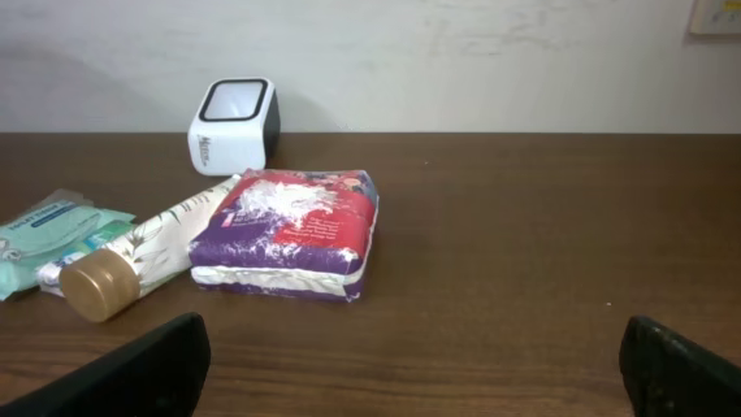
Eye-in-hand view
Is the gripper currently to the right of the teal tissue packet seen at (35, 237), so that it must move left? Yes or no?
yes
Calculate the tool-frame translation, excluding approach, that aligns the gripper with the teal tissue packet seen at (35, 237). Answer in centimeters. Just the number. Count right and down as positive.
[-30.7, 11.1]
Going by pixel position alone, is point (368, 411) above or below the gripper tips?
below
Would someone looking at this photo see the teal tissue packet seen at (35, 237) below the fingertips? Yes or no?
no
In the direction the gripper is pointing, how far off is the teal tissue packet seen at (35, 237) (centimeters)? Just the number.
21.6
